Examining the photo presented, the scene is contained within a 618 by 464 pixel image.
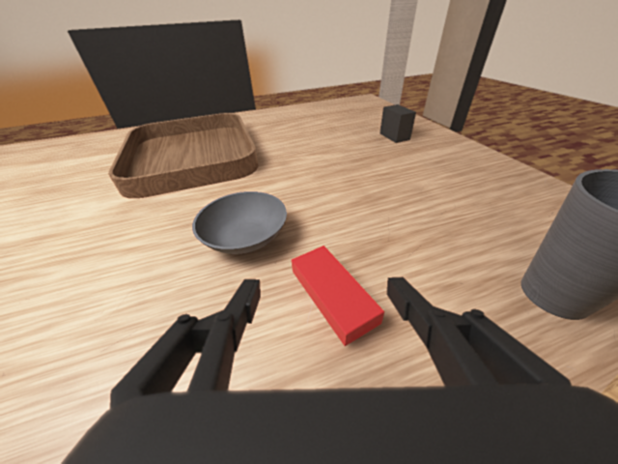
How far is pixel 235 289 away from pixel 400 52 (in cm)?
195.4

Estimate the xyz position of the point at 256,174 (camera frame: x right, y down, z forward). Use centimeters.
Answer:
(-8.8, -9.6, 43.7)

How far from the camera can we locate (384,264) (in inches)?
10.89

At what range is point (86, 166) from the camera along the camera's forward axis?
485 mm

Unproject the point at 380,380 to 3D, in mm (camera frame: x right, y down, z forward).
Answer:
(53, 109, 192)

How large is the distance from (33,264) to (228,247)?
0.780 feet

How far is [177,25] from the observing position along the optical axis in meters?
1.345

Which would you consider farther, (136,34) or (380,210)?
(136,34)

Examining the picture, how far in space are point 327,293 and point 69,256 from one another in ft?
1.009

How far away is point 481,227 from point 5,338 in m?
0.493

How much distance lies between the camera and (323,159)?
0.471m

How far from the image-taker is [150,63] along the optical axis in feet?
4.596

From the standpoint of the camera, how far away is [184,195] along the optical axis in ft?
1.296

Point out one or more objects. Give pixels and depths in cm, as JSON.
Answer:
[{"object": "block", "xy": [337, 295], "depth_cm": 22.5}, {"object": "cup", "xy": [578, 251], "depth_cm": 18.7}, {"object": "bowl", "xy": [239, 221], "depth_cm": 33.5}, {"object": "tray", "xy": [182, 152], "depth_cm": 51.0}]

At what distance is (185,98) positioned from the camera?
1550 millimetres

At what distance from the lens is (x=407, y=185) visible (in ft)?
1.291

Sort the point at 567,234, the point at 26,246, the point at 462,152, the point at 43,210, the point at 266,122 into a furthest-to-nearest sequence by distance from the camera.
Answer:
1. the point at 266,122
2. the point at 462,152
3. the point at 43,210
4. the point at 26,246
5. the point at 567,234

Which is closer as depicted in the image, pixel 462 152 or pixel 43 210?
pixel 43 210
